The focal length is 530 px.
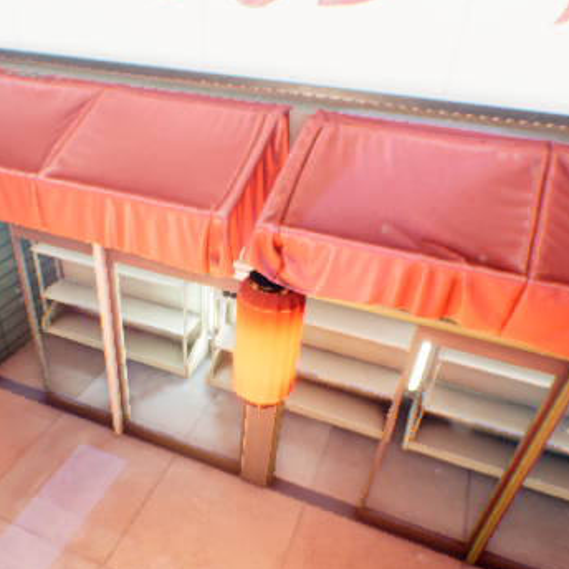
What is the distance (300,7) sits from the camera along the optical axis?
3381mm

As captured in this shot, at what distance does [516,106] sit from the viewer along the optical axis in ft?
10.8

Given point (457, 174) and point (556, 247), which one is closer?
point (556, 247)

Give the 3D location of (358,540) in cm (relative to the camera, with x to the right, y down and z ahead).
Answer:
(69, 248, 503)

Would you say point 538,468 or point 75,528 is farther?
point 538,468

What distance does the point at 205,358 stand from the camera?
23.4 ft

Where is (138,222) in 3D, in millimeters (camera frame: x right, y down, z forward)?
(-843, -345, 2966)

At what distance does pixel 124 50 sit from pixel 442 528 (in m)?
5.09

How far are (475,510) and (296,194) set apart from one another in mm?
4251

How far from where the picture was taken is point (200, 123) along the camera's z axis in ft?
10.9

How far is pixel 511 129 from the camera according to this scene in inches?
134

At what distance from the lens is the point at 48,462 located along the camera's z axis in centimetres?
528

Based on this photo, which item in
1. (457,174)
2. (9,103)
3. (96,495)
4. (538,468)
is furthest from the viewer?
(538,468)

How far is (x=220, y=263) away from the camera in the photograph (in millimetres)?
2863

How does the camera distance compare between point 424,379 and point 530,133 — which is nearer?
point 530,133

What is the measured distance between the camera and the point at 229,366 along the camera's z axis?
6.87 metres

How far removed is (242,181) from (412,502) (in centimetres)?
411

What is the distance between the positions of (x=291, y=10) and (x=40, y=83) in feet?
5.73

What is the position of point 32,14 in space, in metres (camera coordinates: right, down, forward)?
(-1.87, -1.97, 3.88)

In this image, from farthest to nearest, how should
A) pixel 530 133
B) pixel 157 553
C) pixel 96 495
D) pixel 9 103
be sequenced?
pixel 96 495 > pixel 157 553 > pixel 9 103 > pixel 530 133

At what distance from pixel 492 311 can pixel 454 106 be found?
1401 mm

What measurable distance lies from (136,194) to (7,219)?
100 cm

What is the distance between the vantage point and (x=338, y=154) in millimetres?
3119
